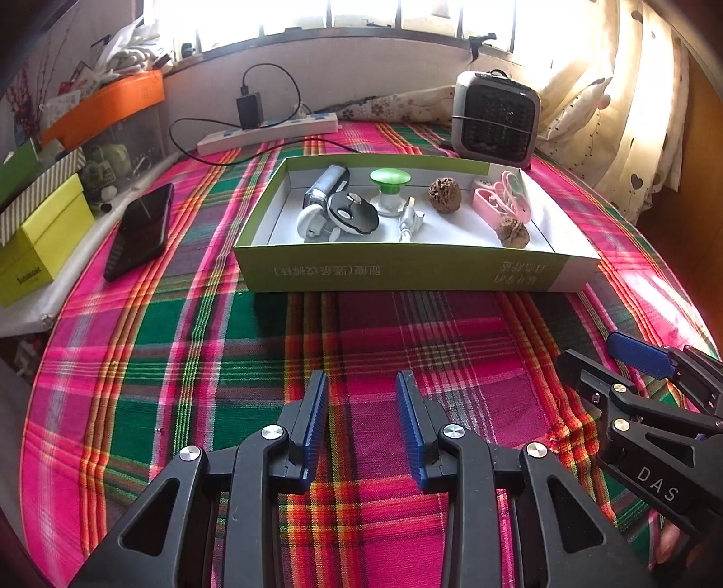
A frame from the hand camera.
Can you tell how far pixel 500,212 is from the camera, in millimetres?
~207 mm

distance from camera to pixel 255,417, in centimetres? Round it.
~12 cm

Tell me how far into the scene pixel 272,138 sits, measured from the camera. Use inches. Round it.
~15 in

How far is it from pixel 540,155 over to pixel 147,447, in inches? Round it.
~27 in

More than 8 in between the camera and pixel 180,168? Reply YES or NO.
YES

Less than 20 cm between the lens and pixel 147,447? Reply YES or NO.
YES

